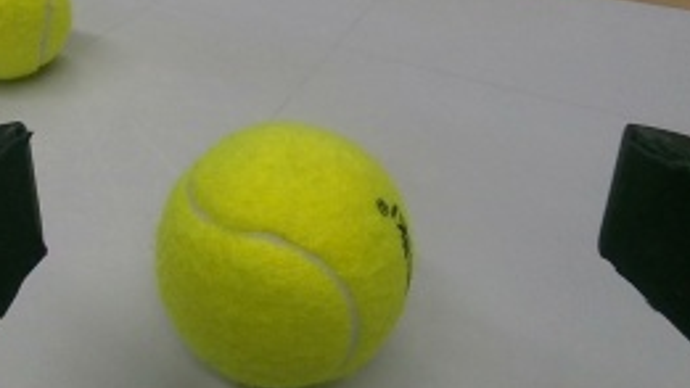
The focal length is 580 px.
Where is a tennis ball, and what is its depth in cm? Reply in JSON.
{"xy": [281, 236], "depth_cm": 12.0}
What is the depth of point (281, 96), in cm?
26.9
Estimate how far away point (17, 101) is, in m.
0.26
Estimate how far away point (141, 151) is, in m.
0.23
